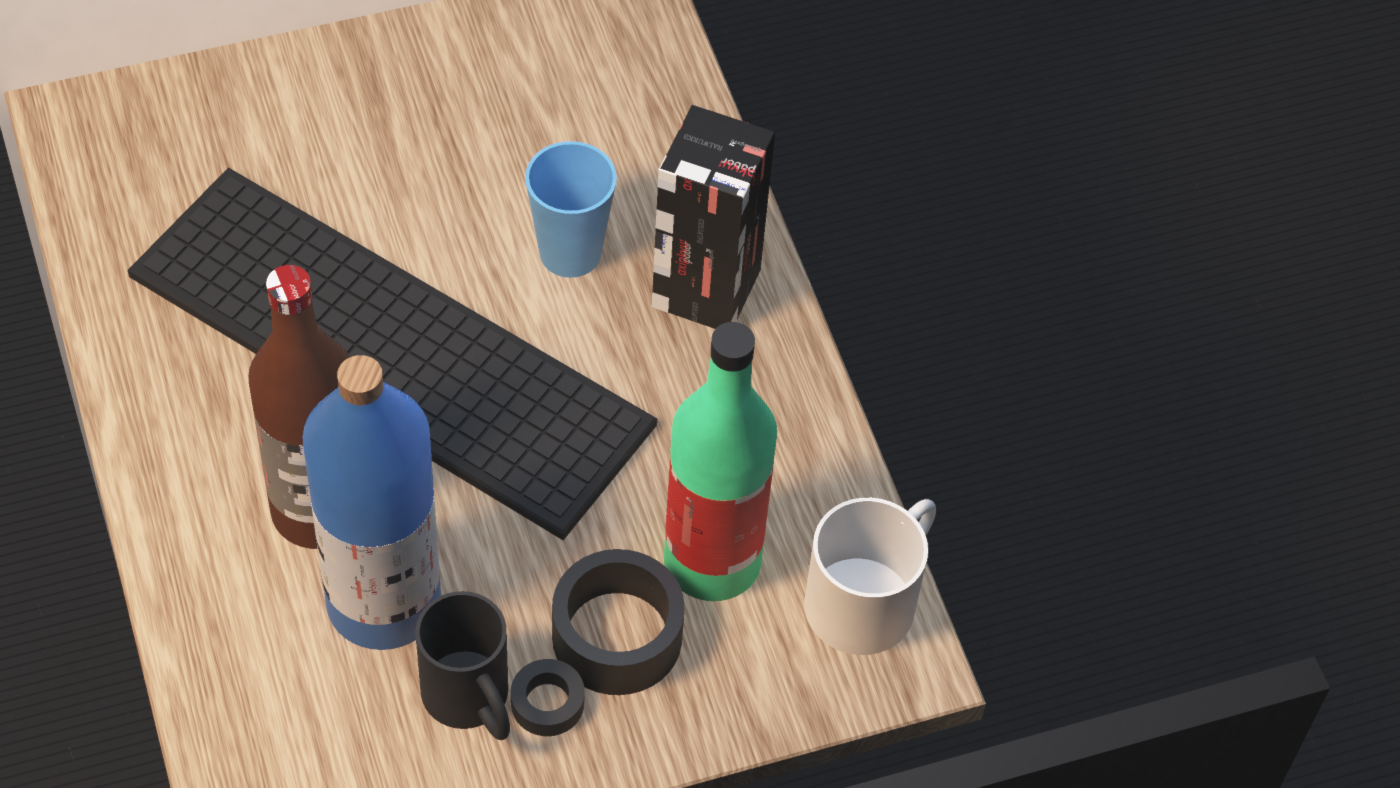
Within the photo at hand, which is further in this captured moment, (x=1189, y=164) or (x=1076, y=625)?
(x=1189, y=164)

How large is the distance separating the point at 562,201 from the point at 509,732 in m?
0.49

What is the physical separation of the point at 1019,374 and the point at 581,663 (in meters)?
1.37

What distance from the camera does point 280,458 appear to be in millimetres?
2050

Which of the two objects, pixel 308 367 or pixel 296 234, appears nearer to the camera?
pixel 308 367

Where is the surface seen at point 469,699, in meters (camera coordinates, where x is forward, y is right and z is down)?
(2.036, -0.168, 0.223)

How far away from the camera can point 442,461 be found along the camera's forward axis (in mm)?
2188

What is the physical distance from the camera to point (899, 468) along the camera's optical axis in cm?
325.5

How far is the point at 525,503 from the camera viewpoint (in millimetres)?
2168

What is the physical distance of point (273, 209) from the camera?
90.88 inches

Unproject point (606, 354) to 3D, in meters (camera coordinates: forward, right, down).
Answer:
(2.264, -0.076, -0.032)

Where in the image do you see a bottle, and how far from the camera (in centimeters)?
(720, 475), 198.9 centimeters

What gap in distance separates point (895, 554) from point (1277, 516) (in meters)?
1.22

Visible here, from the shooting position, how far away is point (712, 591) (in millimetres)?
2131

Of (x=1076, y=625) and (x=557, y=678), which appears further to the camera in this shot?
(x=1076, y=625)

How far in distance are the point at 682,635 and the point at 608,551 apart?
85 mm

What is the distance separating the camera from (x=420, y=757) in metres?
2.06

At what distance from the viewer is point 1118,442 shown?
328.8 cm
